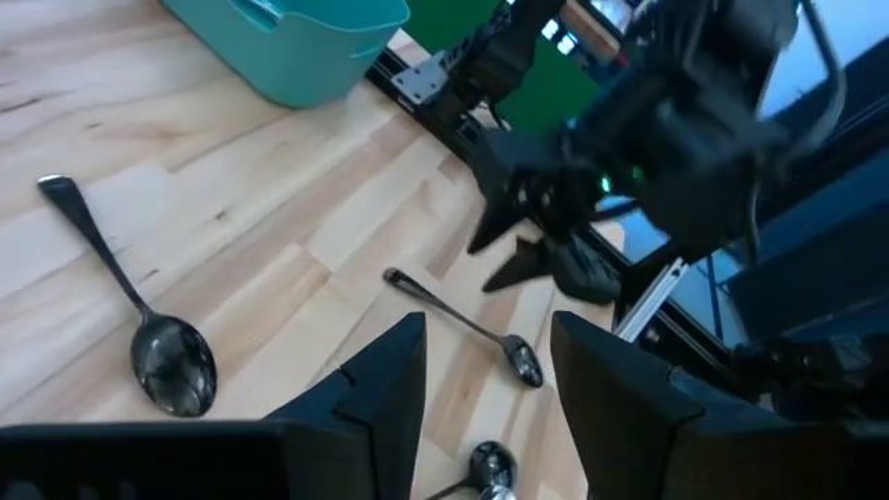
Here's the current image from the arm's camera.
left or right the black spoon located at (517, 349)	right
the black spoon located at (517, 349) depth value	47 centimetres
